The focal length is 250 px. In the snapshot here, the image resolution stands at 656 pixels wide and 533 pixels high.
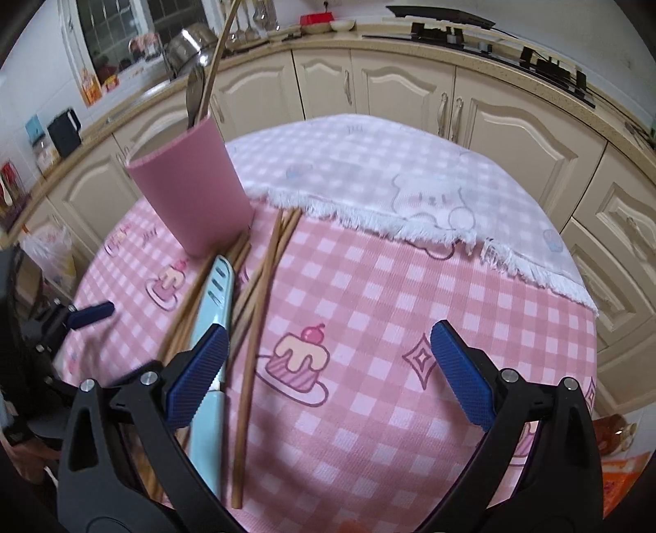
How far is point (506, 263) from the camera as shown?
0.529 feet

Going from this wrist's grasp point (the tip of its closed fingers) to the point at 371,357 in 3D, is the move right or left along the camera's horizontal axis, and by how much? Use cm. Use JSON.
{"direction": "right", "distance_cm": 2.4}

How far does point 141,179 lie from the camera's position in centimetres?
13.9

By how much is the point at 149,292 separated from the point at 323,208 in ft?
0.610

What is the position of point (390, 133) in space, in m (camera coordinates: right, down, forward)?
(0.077, -0.153, 0.296)

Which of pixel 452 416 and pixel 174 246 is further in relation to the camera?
pixel 174 246

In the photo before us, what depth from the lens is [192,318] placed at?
170 millimetres

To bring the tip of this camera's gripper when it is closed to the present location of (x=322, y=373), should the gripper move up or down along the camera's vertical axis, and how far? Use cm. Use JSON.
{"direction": "down", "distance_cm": 3.7}

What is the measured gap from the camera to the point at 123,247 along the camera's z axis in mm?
243

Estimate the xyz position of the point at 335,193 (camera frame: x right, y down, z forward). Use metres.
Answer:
(0.004, -0.056, 0.236)

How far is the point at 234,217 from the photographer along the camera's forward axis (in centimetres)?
20.5

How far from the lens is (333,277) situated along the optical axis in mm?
183

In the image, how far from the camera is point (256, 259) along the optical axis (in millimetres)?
204

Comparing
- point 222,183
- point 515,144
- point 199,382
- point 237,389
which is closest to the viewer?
point 199,382

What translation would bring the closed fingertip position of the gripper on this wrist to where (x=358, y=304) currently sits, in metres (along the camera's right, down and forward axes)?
(0.018, -0.001, 0.038)

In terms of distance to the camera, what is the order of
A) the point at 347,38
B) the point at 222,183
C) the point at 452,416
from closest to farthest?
1. the point at 452,416
2. the point at 222,183
3. the point at 347,38

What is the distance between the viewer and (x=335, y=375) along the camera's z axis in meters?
0.140

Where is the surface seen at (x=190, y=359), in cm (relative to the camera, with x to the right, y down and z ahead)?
(-5.3, 4.1, 7.9)

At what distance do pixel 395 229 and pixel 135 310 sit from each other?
251 millimetres

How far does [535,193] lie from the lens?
464 millimetres

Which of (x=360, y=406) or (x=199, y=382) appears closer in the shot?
(x=199, y=382)

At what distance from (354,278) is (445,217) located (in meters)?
0.098

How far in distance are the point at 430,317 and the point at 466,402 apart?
0.279ft

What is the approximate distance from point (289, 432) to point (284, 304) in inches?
3.48

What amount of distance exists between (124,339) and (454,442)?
0.894 ft

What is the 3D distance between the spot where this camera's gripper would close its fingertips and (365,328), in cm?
3.7

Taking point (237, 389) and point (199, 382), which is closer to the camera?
point (199, 382)
